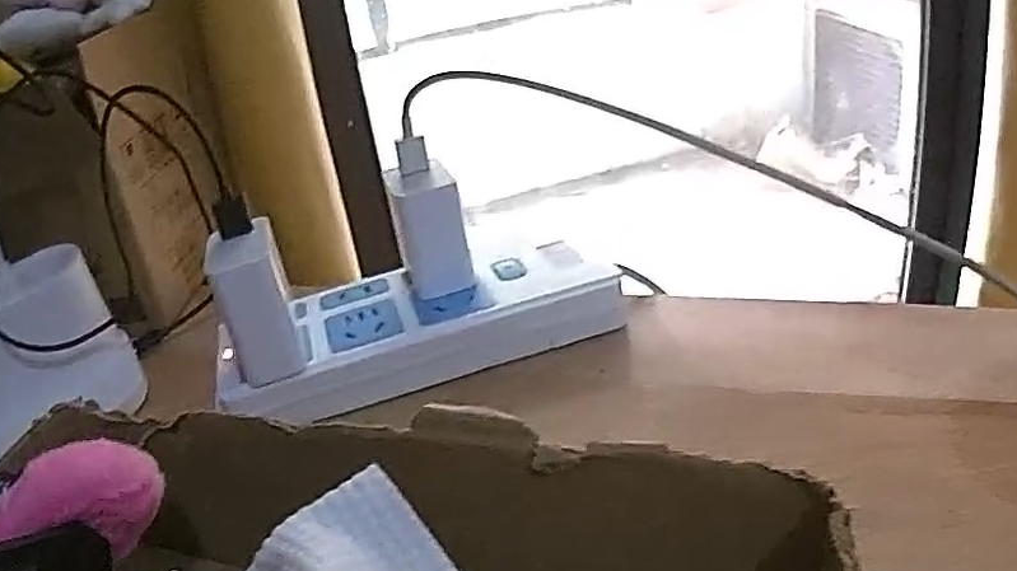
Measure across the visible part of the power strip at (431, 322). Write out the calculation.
Real size ~ 18.7 cm
Edge pixels: (217, 386), (617, 268)
Size in the image = sqrt((617 - 217)**2 + (386 - 268)**2) = 417 px
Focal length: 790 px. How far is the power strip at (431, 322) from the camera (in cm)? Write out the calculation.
Depth = focal length * real size / size in the image = 790 * 18.7 / 417 = 35.4 cm
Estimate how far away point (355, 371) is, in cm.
32.9
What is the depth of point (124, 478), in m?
0.17
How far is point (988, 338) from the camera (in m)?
0.32
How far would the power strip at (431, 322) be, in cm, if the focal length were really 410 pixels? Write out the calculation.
Depth = focal length * real size / size in the image = 410 * 18.7 / 417 = 18.4 cm
